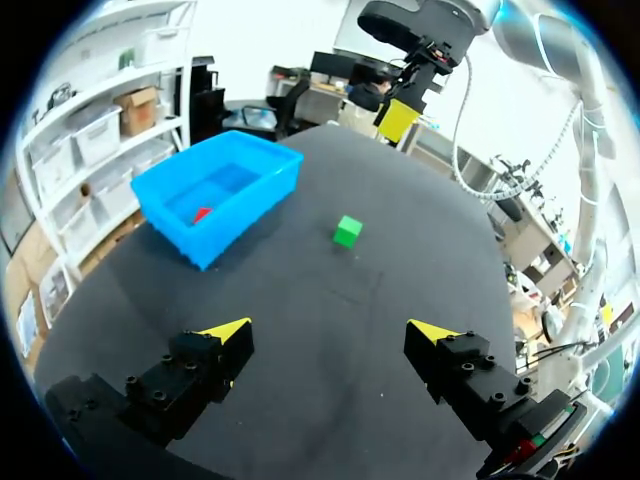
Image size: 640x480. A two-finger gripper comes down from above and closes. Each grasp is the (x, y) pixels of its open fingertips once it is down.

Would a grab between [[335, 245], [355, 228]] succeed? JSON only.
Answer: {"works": true}

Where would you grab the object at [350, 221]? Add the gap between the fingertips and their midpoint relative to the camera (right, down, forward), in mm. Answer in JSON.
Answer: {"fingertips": [[330, 227], [361, 243]], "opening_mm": 51, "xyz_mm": [25, -13, 313]}

